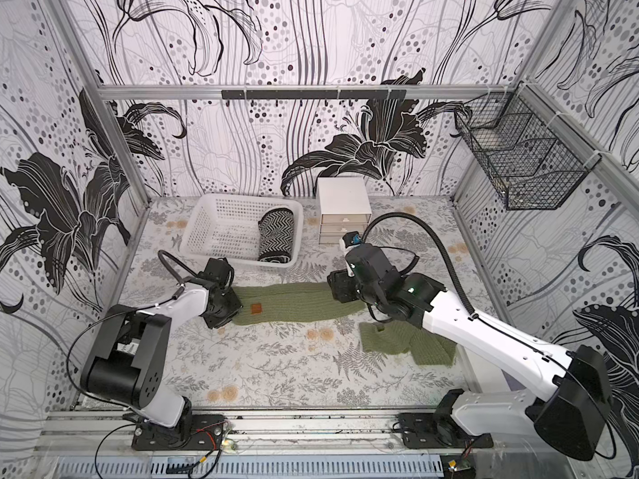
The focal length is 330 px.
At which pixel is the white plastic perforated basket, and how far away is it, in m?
(218, 228), 1.133 m
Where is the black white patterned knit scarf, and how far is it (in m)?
(276, 224), 1.029 m
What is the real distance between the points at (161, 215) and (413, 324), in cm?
94.3
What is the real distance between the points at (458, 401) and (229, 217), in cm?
82.4
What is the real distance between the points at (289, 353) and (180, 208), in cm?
66.0
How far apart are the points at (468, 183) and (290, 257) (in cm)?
72.7
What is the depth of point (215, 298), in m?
0.690
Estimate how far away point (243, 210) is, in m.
1.119
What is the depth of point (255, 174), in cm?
119.2
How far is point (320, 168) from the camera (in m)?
1.180
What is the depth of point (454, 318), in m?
0.502
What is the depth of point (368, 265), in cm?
58.4
